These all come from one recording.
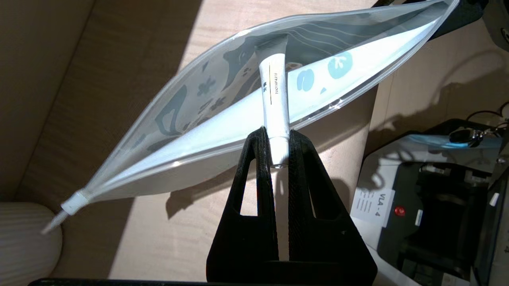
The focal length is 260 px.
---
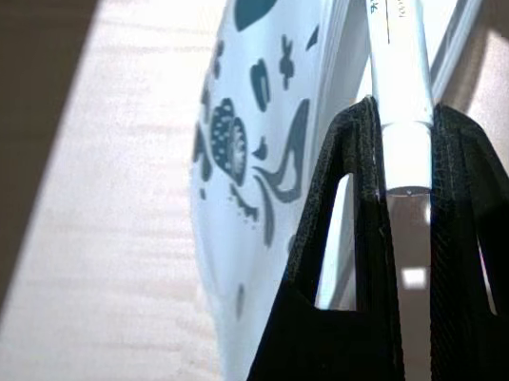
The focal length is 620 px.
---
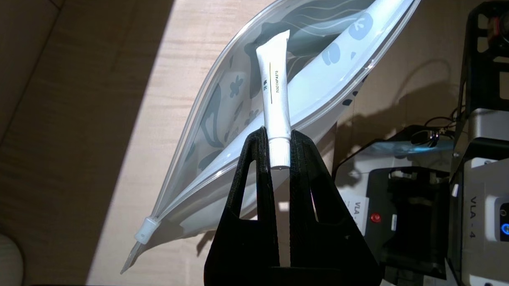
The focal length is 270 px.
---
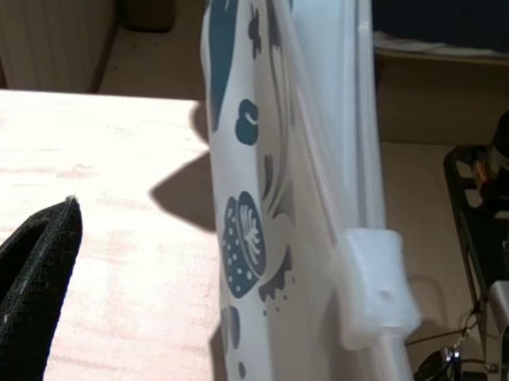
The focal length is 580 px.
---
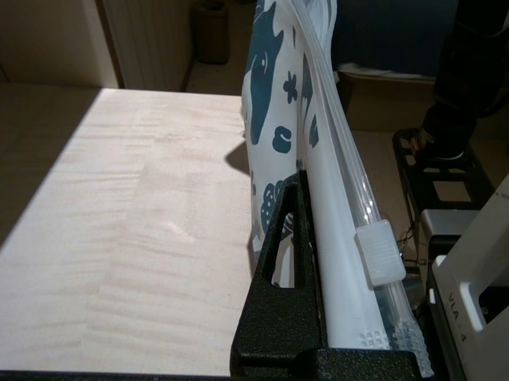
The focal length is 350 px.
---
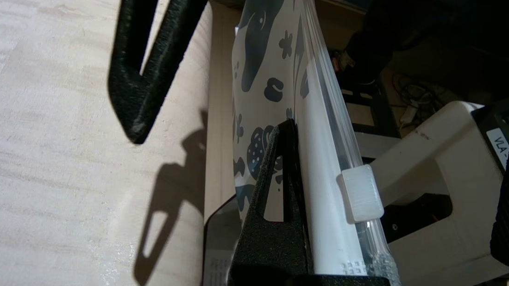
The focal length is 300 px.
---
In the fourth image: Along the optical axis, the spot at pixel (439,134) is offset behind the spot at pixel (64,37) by 243 millimetres.
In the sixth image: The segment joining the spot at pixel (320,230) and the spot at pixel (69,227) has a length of 144 millimetres.
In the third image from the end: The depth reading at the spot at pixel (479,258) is 589 millimetres.
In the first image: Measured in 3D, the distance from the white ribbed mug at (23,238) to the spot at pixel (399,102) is 1078 millimetres.
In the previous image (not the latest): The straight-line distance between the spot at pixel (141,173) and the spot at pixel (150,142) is 46 millimetres.
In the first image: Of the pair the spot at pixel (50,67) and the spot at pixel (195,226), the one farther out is the spot at pixel (50,67).
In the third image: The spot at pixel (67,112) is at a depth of 300 millimetres.
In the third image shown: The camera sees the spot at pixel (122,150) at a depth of 281 millimetres.
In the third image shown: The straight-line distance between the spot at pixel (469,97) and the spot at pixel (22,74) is 652 millimetres.
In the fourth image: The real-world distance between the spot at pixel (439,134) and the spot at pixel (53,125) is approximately 1367 millimetres.
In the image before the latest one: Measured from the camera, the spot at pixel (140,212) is 292 millimetres away.
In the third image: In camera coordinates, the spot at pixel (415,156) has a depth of 760 millimetres.
